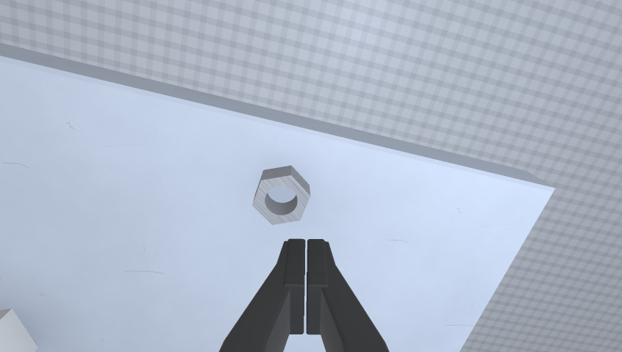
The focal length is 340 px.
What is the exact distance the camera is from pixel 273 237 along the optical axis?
19.2 centimetres

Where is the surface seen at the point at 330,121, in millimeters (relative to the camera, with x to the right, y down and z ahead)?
(49, -139, 852)

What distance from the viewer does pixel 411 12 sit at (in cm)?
76.1

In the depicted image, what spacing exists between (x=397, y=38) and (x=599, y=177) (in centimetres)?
71.1

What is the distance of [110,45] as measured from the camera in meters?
0.762

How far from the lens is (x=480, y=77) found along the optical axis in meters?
0.824

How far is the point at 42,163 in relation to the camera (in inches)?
6.65

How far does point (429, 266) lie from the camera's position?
0.671 ft

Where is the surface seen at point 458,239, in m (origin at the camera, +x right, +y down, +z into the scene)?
(0.087, 0.037, 0.198)

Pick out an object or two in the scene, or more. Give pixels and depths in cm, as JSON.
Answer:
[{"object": "nut", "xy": [281, 209], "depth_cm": 17.6}]

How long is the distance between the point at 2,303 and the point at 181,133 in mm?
160

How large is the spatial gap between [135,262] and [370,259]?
138mm

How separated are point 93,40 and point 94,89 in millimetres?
763

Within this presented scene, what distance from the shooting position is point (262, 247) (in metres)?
0.194

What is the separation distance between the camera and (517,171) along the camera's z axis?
20.5 centimetres

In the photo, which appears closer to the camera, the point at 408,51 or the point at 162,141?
the point at 162,141

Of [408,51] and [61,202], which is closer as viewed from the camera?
[61,202]

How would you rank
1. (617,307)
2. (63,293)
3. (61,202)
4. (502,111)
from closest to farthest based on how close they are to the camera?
(61,202)
(63,293)
(502,111)
(617,307)
